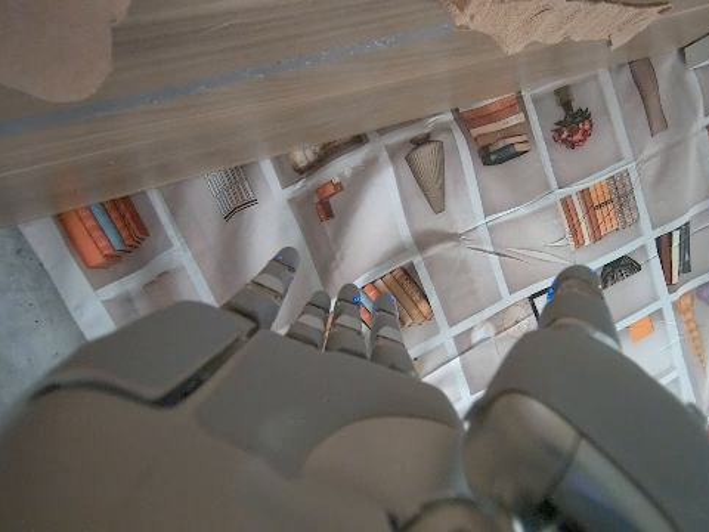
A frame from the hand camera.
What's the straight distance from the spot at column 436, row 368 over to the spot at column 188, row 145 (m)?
roughly 0.503m
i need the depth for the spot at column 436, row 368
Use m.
roughly 0.596m
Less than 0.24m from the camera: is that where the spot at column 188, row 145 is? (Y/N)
N
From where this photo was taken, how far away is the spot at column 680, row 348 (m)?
roughly 0.671m
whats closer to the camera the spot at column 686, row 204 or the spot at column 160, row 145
the spot at column 160, row 145
